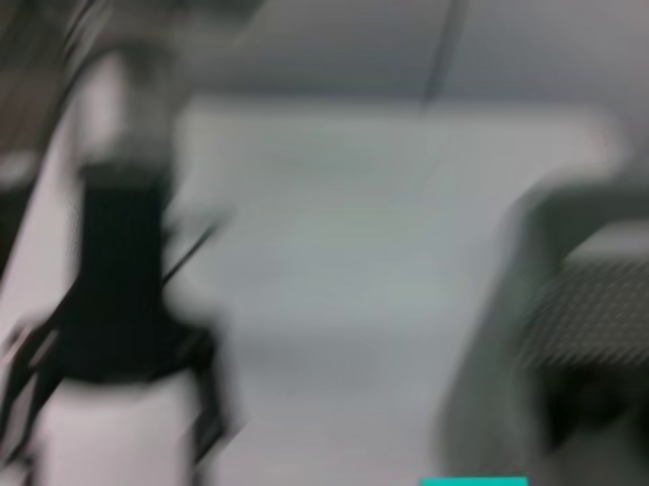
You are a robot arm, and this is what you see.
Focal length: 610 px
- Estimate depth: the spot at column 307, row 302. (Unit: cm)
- 53.2 cm
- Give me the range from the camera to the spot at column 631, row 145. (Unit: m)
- 0.769 m
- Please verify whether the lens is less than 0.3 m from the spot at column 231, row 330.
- nope
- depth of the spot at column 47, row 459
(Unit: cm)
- 42.4 cm
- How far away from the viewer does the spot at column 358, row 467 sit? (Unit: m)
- 0.440 m
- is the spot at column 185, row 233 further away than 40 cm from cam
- yep
